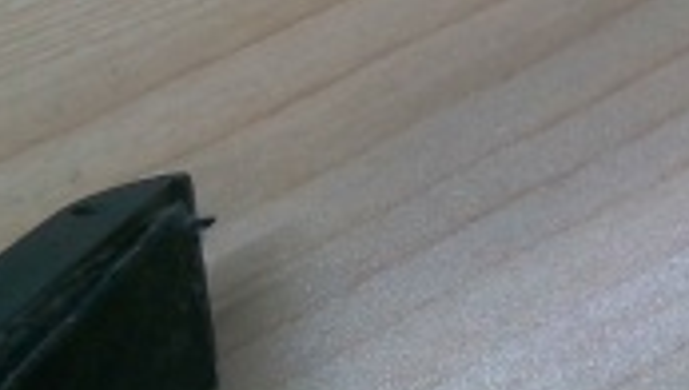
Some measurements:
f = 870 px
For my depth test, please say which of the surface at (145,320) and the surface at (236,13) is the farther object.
Comparing the surface at (145,320) with the surface at (236,13), the object at greater depth is the surface at (236,13).

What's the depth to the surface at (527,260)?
The distance between the lens and the surface at (527,260) is 0.099 meters.

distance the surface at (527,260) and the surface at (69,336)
The surface at (527,260) and the surface at (69,336) sit about 0.050 meters from each other.

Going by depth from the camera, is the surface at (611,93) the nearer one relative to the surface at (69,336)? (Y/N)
N.

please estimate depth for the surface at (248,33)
Relative to the camera, the surface at (248,33) sits at a depth of 0.120 meters.

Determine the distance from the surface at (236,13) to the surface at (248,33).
The vector from the surface at (236,13) to the surface at (248,33) has a length of 0.004 meters.

